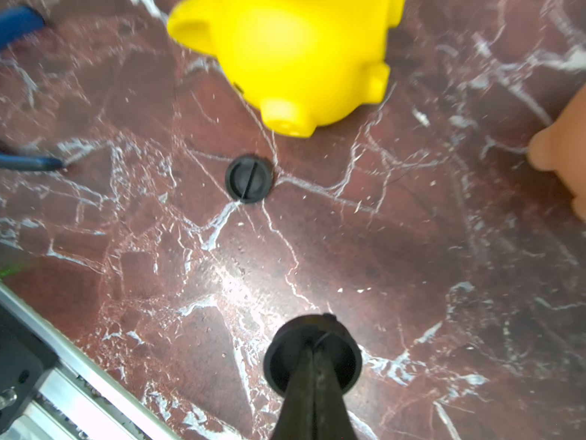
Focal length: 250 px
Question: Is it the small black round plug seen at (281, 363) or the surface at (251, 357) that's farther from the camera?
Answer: the surface at (251, 357)

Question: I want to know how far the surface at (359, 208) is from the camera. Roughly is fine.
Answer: 19cm

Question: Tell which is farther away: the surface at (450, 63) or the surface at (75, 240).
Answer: the surface at (75, 240)

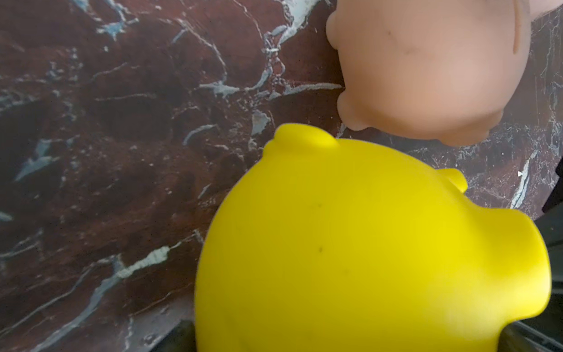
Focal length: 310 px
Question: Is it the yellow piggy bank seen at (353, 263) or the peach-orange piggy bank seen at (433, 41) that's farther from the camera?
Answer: the peach-orange piggy bank

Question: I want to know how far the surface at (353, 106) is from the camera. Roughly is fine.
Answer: 18cm

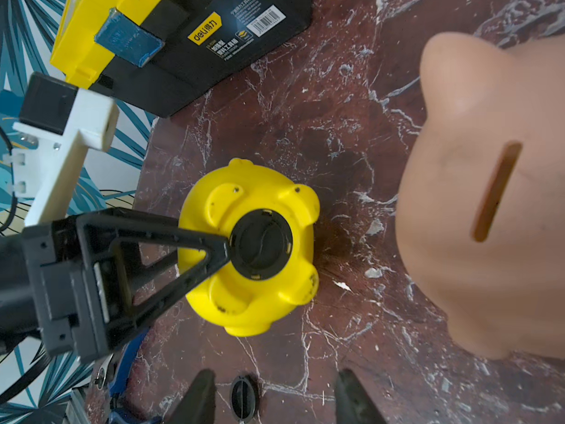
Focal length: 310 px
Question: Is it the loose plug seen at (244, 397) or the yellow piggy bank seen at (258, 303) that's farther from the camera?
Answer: the loose plug

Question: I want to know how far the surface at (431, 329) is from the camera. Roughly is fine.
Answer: 20cm

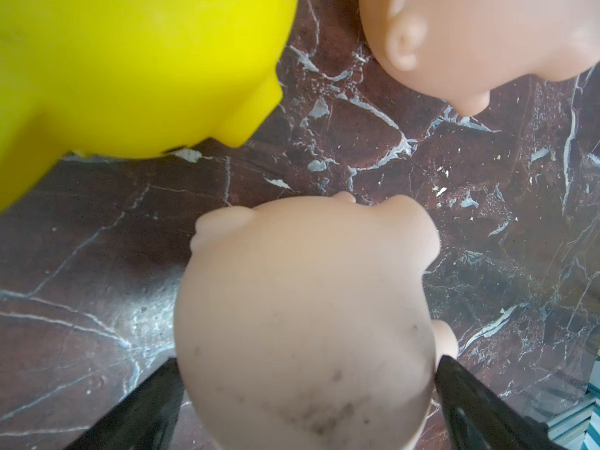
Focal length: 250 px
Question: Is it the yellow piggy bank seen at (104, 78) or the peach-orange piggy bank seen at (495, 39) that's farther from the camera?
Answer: the peach-orange piggy bank

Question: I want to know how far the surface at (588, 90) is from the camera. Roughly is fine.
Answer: 27cm

